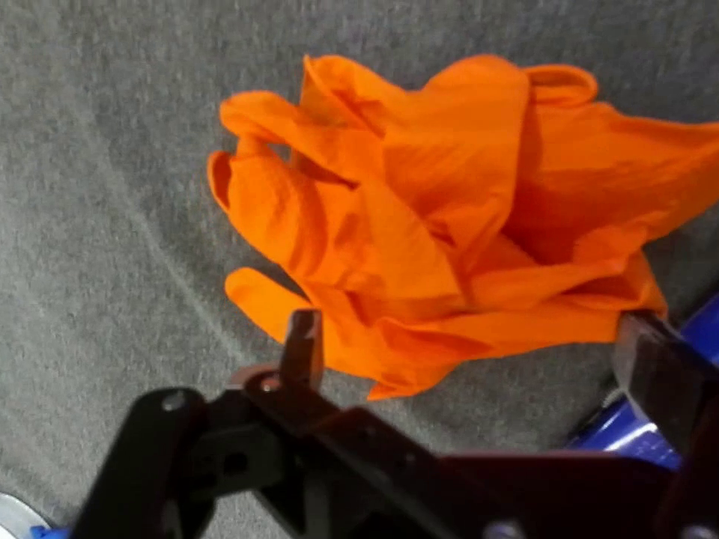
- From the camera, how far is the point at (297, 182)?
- About 17.0 cm.
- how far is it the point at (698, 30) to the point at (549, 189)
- Somewhere around 6.2 cm.
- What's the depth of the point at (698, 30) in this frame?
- I'd say 14.9 cm.
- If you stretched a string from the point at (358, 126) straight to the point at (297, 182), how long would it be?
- Looks like 2.6 cm.
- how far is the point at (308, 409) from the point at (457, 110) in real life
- roughly 8.9 cm
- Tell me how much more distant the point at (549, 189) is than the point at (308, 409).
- Looks like 3.9 cm.
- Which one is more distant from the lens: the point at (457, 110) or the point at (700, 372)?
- The point at (457, 110) is the more distant one.
